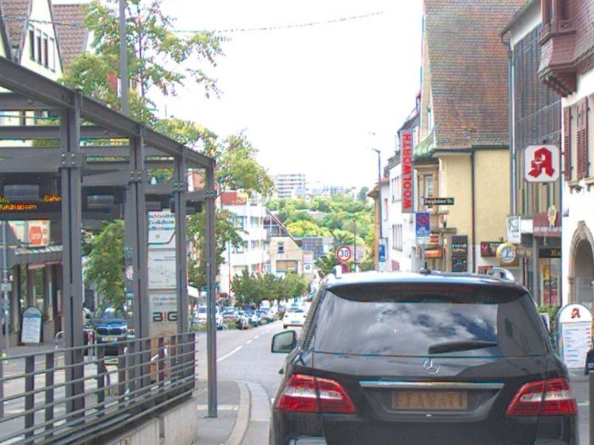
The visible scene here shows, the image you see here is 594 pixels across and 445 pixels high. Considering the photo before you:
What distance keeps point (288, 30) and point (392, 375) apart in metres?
26.1

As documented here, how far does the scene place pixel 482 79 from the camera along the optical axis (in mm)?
58013

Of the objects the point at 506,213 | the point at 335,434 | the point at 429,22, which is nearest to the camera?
the point at 335,434

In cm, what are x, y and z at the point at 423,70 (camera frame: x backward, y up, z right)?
(-6222, 668, 583)

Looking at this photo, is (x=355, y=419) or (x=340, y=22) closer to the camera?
(x=355, y=419)

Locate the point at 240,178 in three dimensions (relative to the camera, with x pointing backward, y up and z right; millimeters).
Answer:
(-21430, 655, -893)

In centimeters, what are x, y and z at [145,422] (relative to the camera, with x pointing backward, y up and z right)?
(-1174, -167, -132)

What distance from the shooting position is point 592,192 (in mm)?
26136

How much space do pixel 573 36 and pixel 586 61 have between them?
1.47m

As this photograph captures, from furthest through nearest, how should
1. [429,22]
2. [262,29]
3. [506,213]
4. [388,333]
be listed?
[429,22]
[506,213]
[262,29]
[388,333]

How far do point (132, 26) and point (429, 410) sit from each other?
16.9m

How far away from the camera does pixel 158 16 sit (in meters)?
24.3

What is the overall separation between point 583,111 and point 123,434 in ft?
58.9

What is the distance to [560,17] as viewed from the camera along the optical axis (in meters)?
27.5

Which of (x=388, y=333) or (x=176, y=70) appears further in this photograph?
(x=176, y=70)

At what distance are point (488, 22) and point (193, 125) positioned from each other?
37651 millimetres

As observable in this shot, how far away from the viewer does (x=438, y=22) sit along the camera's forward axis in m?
59.6

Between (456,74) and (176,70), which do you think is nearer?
(176,70)

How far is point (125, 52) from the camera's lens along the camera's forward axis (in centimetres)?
2368

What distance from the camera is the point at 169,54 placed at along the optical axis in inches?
932

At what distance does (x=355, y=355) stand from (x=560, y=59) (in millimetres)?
20665

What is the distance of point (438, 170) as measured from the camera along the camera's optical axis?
2328 inches

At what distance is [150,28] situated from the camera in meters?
24.6
